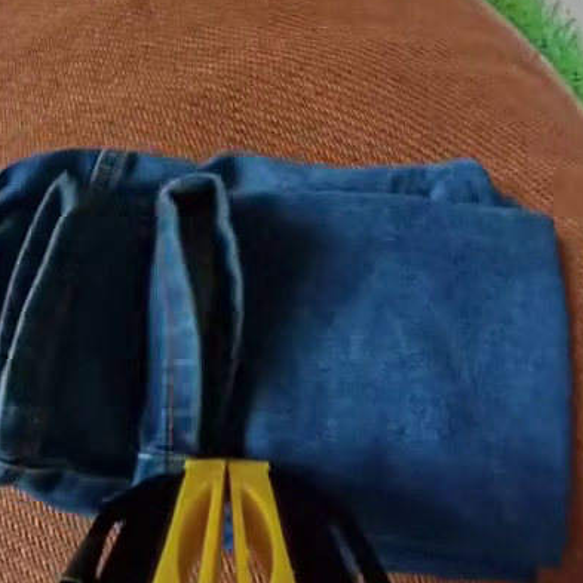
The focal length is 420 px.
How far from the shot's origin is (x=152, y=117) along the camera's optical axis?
0.31 meters

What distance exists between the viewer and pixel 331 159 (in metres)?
0.31

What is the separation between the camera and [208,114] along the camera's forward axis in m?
0.32

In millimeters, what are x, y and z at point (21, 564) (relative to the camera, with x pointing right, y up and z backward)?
(-154, -142, -165)

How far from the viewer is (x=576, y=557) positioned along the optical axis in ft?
0.69

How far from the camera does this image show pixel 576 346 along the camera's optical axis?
10.99 inches

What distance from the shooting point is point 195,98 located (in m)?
0.33

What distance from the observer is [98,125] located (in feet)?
1.00

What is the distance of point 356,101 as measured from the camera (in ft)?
1.13

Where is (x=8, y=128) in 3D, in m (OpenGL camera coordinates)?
(-0.218, 0.157, -0.299)

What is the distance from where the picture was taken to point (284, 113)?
0.33 m
